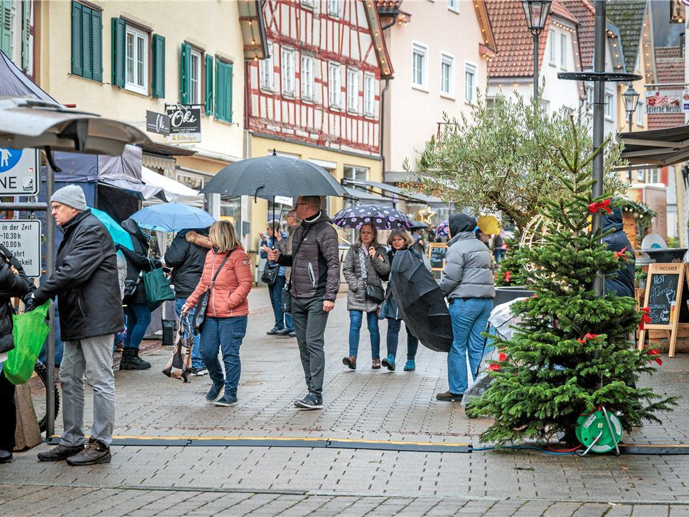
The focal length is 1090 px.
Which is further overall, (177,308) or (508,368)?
(177,308)

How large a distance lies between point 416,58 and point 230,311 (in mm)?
31161

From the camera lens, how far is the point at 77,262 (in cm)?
747

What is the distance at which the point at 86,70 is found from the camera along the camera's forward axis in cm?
2069

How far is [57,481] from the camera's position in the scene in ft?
23.0

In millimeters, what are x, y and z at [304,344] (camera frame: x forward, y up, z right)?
(9954, -788, -368)

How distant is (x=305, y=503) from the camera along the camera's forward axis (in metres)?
6.44

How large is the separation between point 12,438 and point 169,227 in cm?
518

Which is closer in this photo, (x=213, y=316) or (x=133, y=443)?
(x=133, y=443)

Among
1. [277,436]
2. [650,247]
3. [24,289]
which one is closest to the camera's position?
[24,289]

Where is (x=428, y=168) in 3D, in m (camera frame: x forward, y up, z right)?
(19.71, 1.64, 1.52)

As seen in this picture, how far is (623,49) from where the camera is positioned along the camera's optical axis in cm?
6149

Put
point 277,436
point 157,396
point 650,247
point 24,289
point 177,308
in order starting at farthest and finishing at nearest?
point 650,247
point 177,308
point 157,396
point 277,436
point 24,289

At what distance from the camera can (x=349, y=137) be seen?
35.2m

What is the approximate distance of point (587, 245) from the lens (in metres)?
7.86

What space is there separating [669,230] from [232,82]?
103 feet

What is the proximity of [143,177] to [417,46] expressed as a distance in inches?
985

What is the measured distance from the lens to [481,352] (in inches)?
410

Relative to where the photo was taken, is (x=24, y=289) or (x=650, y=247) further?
(x=650, y=247)

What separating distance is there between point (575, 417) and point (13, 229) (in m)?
4.42

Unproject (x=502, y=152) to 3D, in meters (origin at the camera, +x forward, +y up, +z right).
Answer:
(18.98, 1.86, 2.77)

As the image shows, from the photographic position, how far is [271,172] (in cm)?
1008

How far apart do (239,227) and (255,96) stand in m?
3.55
